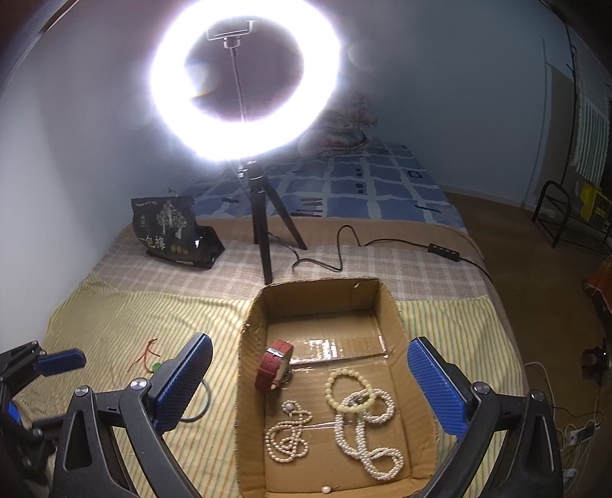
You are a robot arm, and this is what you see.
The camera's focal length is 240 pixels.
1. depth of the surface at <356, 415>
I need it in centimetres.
Roughly 20.7 centimetres
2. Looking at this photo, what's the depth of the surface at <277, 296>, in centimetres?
Roughly 31.3 centimetres
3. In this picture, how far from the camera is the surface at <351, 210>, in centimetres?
Roughly 61.7 centimetres
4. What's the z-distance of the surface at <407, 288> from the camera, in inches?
Roughly 14.4 inches
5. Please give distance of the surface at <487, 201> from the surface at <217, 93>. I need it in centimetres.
Roughly 192.6 centimetres
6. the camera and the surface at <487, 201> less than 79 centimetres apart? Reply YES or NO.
NO
